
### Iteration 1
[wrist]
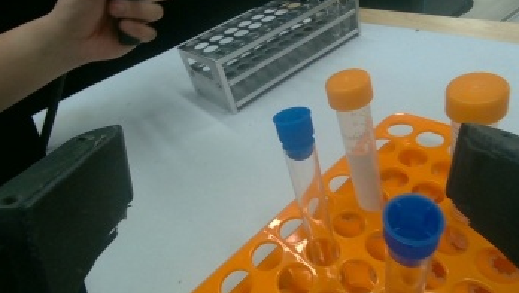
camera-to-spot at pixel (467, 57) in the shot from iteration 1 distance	36.9 centimetres

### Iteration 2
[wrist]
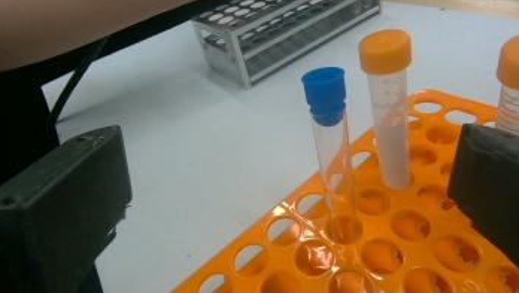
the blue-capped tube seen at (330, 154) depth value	13.8 centimetres
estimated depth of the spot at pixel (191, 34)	56.9 centimetres

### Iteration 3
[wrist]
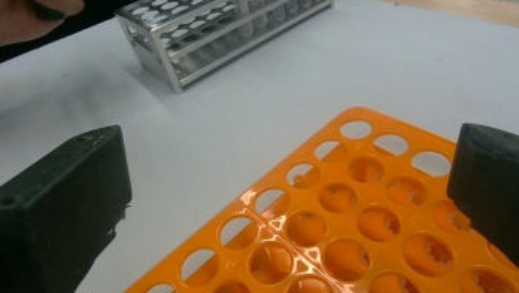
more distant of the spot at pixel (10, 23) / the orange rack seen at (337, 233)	the spot at pixel (10, 23)
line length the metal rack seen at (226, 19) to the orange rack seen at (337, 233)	27.8 centimetres
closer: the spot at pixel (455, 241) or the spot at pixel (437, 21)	the spot at pixel (455, 241)
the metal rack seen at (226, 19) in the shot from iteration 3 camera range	34.6 centimetres
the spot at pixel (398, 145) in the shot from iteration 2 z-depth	15.7 centimetres
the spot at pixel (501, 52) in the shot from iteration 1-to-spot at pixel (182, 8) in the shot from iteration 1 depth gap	56.7 centimetres
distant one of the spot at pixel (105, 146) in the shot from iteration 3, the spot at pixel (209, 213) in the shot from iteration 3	the spot at pixel (209, 213) in the shot from iteration 3
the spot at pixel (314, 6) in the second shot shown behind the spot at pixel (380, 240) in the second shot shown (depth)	25.8 centimetres
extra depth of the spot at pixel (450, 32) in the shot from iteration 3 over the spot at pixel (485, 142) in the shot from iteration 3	25.5 centimetres
